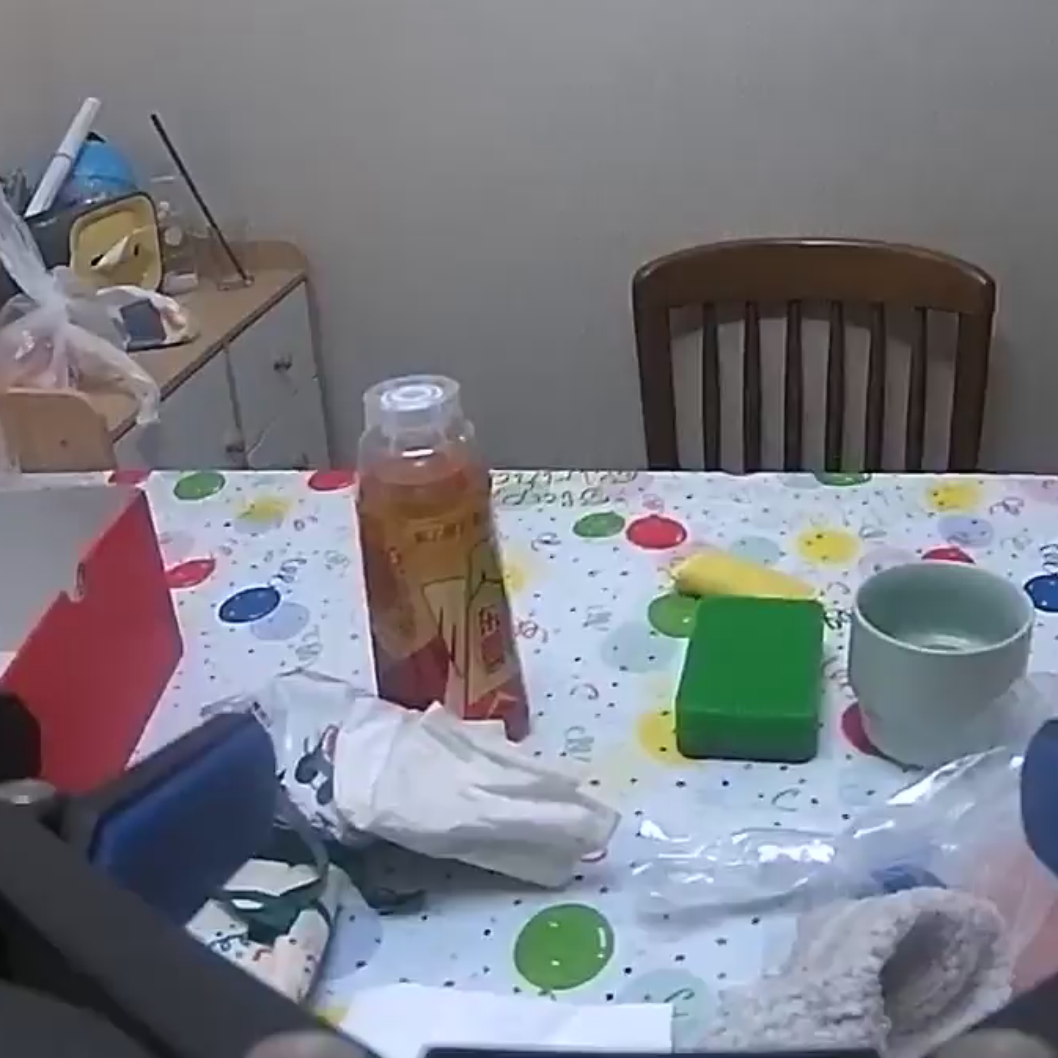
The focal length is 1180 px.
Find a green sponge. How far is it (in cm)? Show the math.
Position in the image: (747, 697)
Edges: (683, 675), (819, 682)
Size in the image = √((819 − 683)² + (682 − 675)²) = 136 px
Real size ≈ 6.9 cm
Distance = focal length × real size ÷ size in the image = 1180 × 6.9 ÷ 136 = 59.9 cm
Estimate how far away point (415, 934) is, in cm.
45.5
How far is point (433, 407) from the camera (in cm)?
51.3
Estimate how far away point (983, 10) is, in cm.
136.4
